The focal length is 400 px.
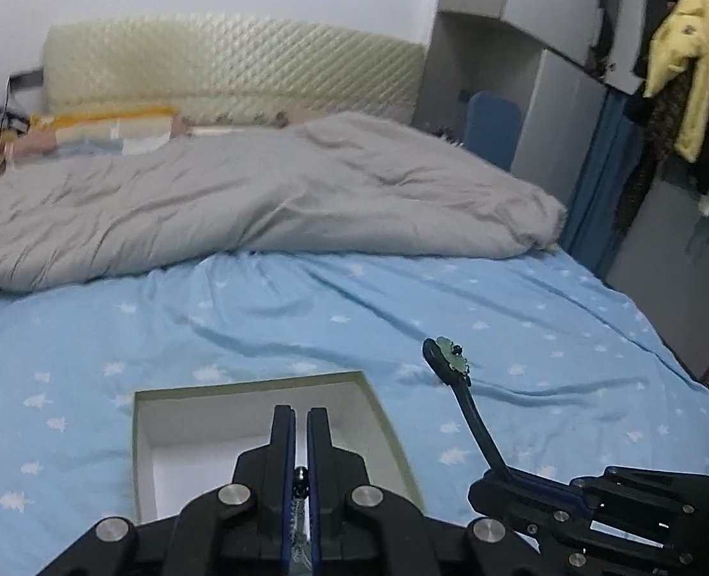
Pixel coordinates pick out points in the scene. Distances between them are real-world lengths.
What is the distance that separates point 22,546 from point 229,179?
0.83 metres

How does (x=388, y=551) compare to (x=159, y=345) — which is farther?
(x=159, y=345)

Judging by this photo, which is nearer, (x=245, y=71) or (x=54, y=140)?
(x=54, y=140)

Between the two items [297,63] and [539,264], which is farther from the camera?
[297,63]

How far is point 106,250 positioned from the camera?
58.5 centimetres

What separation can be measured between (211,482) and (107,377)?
21.2 cm

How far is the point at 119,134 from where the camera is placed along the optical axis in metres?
1.12

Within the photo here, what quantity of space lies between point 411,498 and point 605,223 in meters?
2.49

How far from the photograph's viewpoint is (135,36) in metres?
1.19

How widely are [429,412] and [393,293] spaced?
271 mm

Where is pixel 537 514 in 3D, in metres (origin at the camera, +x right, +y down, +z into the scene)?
(0.082, 0.093, 0.135)

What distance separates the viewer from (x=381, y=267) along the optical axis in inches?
31.92

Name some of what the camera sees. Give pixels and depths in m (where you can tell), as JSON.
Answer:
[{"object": "silver chain bracelet", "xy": [301, 510]}, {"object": "grey duvet", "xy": [242, 199], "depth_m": 0.736}]

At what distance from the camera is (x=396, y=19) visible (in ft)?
5.57

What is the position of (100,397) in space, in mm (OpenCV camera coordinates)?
(-323, 139, 417)

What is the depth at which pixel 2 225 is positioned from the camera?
1.763ft

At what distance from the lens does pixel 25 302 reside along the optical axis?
0.51 meters

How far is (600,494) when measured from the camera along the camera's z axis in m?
0.14
